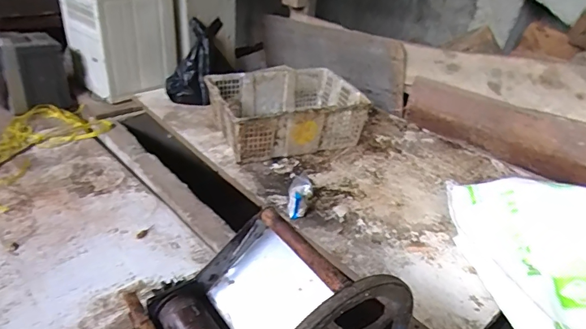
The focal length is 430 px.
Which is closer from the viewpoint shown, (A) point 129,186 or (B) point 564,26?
(A) point 129,186

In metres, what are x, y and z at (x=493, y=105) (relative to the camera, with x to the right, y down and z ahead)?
(0.679, -0.200, 1.452)

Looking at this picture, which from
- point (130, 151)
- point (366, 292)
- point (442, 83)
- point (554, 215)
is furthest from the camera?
point (442, 83)

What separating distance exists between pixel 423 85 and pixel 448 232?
69.8 cm

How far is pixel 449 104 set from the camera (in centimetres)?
158.6

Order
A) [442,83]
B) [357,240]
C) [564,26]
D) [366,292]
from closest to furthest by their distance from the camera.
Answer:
[366,292] < [357,240] < [442,83] < [564,26]

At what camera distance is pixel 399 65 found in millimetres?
1628

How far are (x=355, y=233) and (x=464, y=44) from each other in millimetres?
847

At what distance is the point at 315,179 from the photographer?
1.255m

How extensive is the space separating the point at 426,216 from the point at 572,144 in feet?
1.859

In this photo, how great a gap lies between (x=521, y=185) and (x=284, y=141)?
0.658 m

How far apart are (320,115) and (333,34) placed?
0.662 metres

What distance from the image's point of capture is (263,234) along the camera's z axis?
2.058 feet

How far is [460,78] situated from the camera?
59.03 inches

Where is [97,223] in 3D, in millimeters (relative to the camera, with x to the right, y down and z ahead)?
(-490, 148, 1072)

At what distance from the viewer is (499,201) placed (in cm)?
96.2

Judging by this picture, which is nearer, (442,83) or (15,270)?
(15,270)

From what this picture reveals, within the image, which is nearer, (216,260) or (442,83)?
(216,260)

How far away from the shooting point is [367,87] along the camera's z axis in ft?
5.807

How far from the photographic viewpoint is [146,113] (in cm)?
162.0

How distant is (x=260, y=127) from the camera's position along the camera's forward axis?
4.084ft

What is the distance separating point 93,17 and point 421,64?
119.3 cm

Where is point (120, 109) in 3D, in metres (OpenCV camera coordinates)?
(-0.649, -0.205, 1.610)
